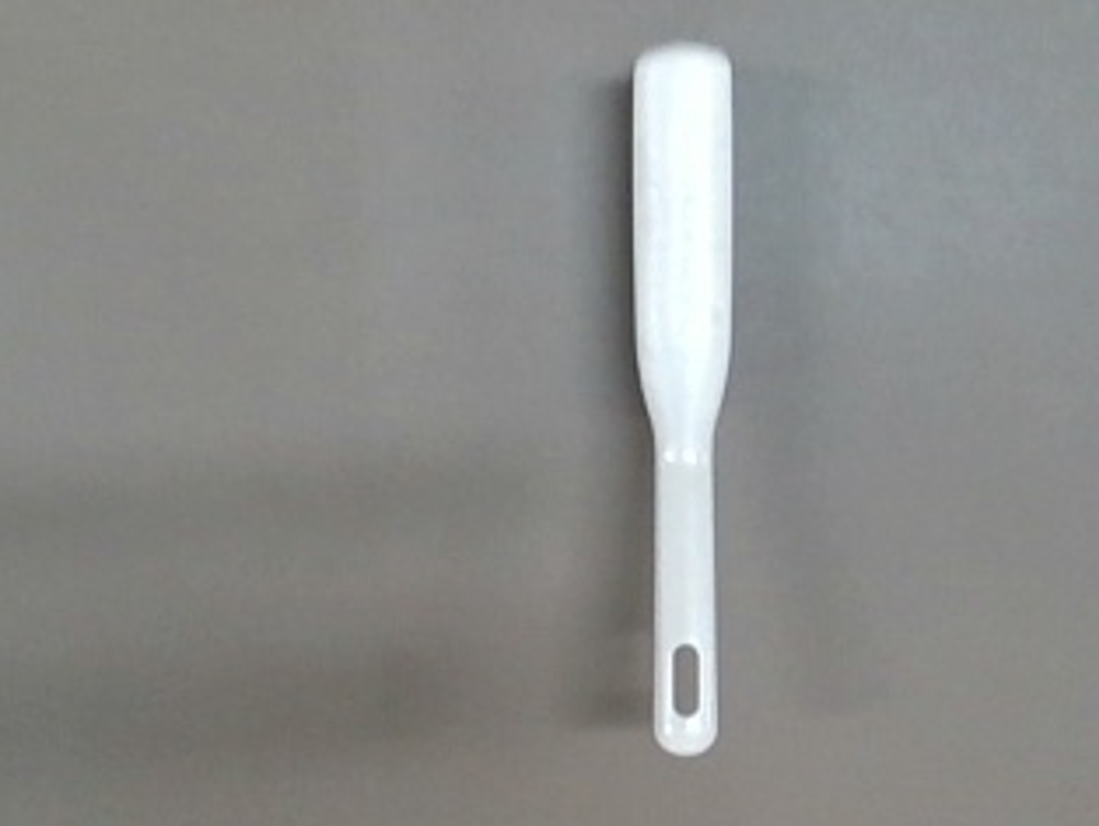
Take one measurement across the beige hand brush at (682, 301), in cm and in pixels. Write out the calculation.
Physical size: about 28.0 cm
Edges: (682, 47), (682, 757)
Size in the image = 757 - 47 = 710 px
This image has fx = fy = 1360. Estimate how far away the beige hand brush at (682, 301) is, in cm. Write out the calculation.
Distance = focal length * physical size / size in the image = 1360 * 28.0 / 710 = 53.6 cm
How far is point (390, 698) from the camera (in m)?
0.61
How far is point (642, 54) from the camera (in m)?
0.57
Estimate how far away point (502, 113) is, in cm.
57.1
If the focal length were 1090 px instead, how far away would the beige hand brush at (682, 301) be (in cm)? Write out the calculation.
Distance = focal length * physical size / size in the image = 1090 * 28.0 / 710 = 43.0 cm
